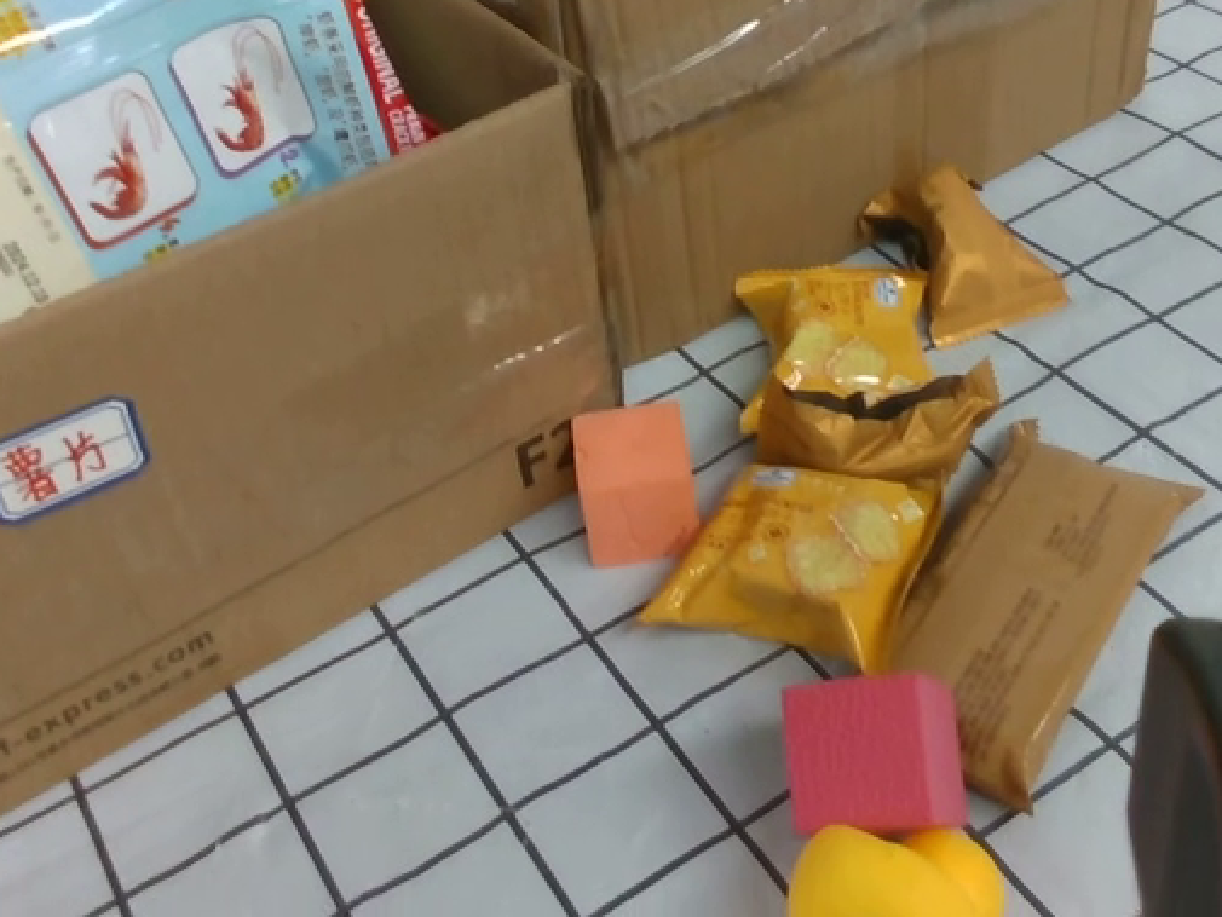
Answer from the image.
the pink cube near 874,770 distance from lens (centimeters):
36.1
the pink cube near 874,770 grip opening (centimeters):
4.3
